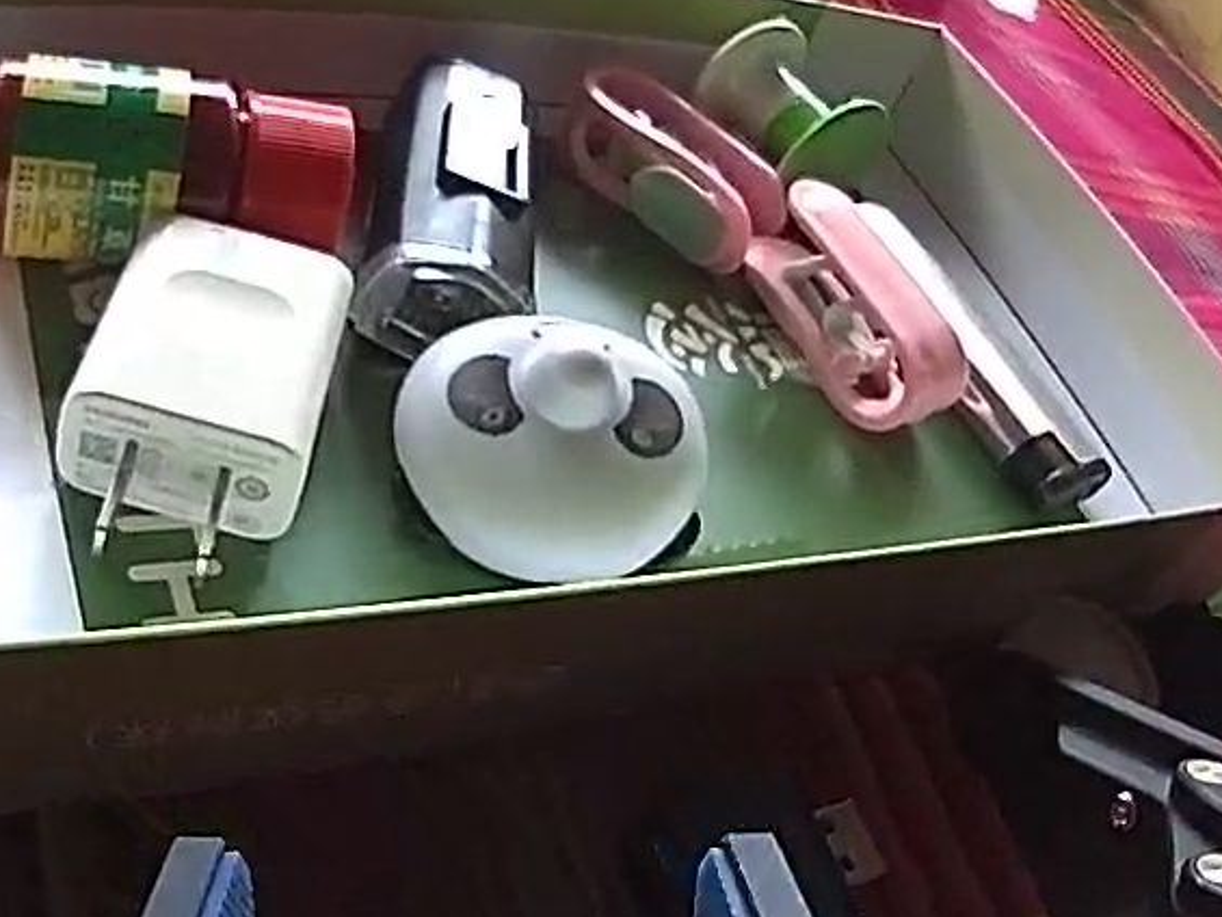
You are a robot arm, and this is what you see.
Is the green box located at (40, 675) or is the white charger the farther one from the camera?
The white charger.
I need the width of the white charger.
3.2 cm.
